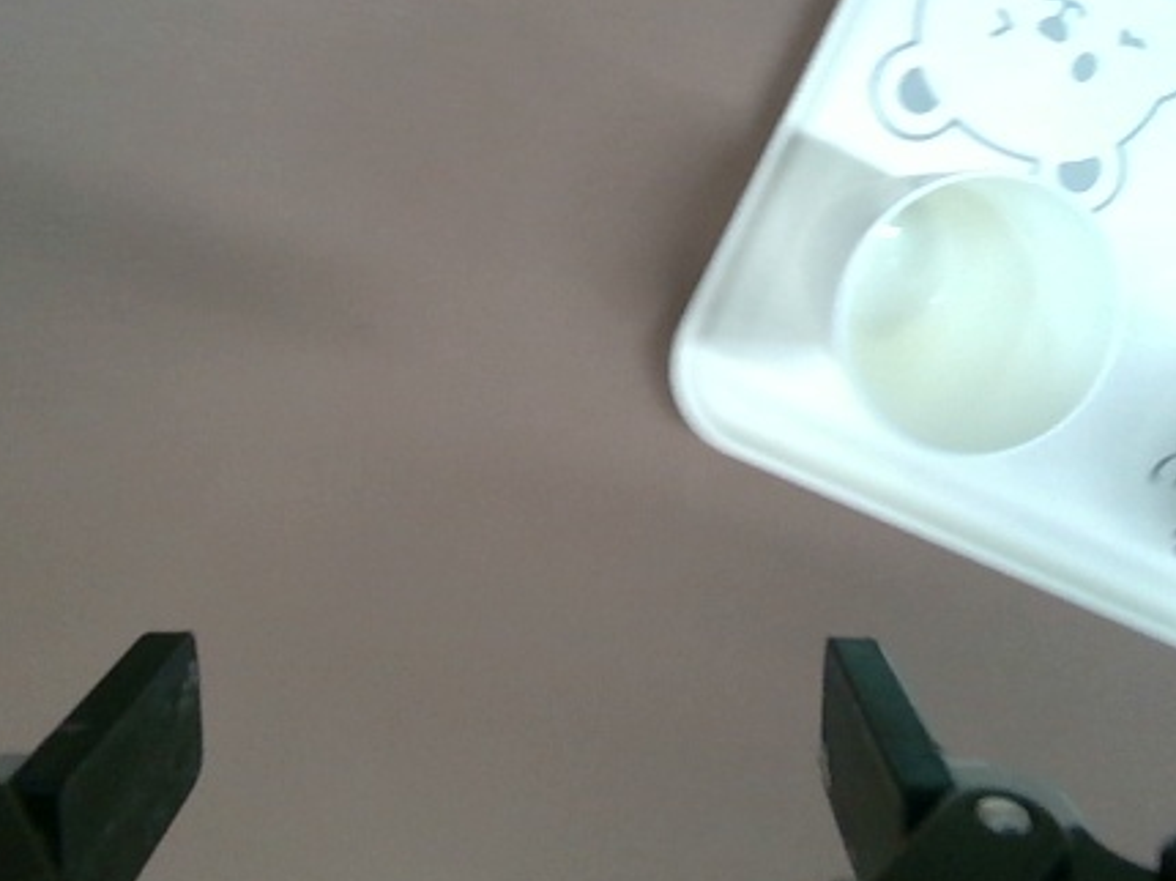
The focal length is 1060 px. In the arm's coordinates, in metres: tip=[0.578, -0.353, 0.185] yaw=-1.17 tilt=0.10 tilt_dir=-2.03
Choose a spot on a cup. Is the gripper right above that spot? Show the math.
Cup: pixel (980, 294)
Spot straight below the gripper: (507, 385)
Offset right in the picture ≈ 0.157 m
Offset up in the picture ≈ 0.028 m
Picture right, in the arm's axes = (cos(yaw), sin(yaw)) = (cos(-1.17), sin(-1.17)) = (0.390, -0.921)
Picture up, in the arm's axes = (-sin(yaw), cos(yaw)) = (0.921, 0.390)
Move = offset right × picture right + offset up × picture up = 0.157 × (0.390, -0.921) + 0.028 × (0.921, 0.390) = (0.087, -0.134) m
Target = tip + move = (0.578, -0.353) + (0.087, -0.134) = (0.665, -0.487) m
Distance to move = √(0.087² + (-0.134)²) = 0.160 m
Lined up (within 0.02 m)? 0.160 ≥ 0.02, so no
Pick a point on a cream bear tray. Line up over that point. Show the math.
Cream bear tray: pixel (1065, 20)
Spot straight below the gripper: (507, 385)
Offset right in the picture ≈ 0.184 m
Offset up in the picture ≈ 0.116 m
Picture right, in the arm's axes = (cos(yaw), sin(yaw)) = (cos(-1.17), sin(-1.17)) = (0.390, -0.921)
Picture up, in the arm's axes = (-sin(yaw), cos(yaw)) = (0.921, 0.390)
Move = offset right × picture right + offset up × picture up = 0.184 × (0.390, -0.921) + 0.116 × (0.921, 0.390) = (0.179, -0.124) m
Target = tip + move = (0.578, -0.353) + (0.179, -0.124) = (0.757, -0.477) m
Distance to move = √(0.179² + (-0.124)²) = 0.218 m
Lined up already (within 0.02 m)? 0.218 ≥ 0.02, so no
